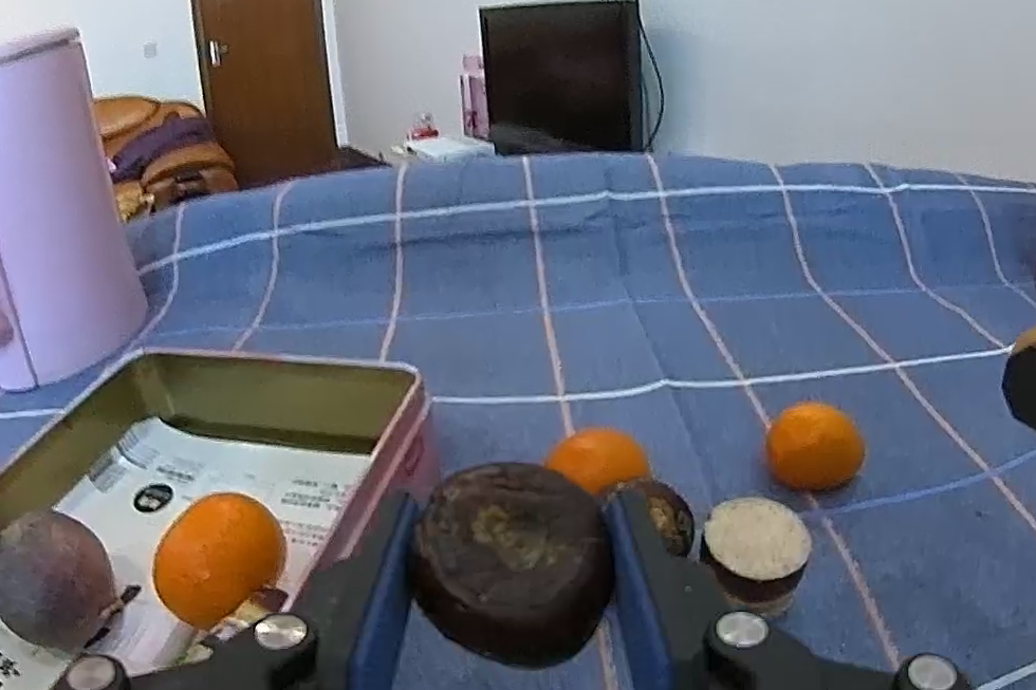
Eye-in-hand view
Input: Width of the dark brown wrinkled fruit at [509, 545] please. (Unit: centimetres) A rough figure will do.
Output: Around 3 centimetres.
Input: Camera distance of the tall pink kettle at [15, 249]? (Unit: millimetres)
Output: Around 300 millimetres.
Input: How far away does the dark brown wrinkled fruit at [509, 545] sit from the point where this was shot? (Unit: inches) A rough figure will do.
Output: Around 4 inches.
